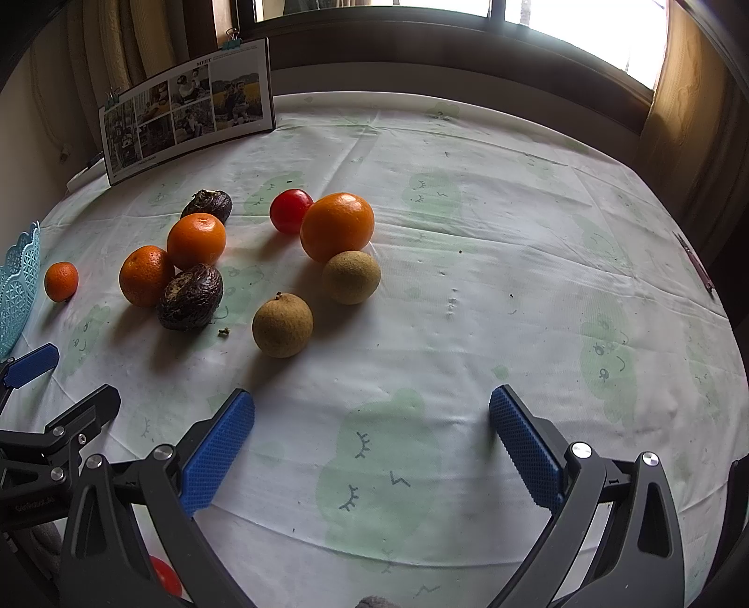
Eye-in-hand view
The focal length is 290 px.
Planning a pinch grasp on the tan fruit: how wide is it? Tell me briefly. Answer: The tan fruit measures 2.8 centimeters across.
From the camera, how far is the tan fruit? Tell me briefly. Answer: From the lens, the tan fruit is about 11.1 centimeters away.
